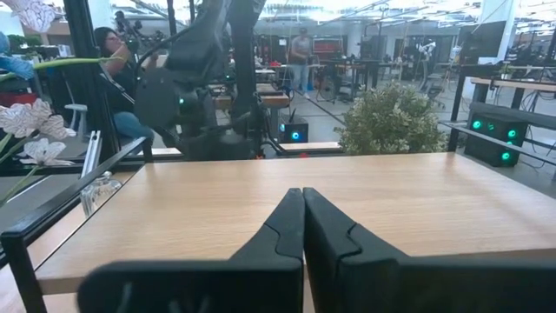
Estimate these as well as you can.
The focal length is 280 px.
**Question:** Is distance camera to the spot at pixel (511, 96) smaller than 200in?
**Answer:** Yep

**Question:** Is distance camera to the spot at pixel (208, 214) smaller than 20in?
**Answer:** Yep

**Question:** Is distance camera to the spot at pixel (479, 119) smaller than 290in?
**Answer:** Yep

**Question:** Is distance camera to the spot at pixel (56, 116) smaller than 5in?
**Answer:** Nope

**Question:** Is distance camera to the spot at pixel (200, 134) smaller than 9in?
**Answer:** Nope

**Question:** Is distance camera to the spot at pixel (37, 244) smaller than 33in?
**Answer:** Yep

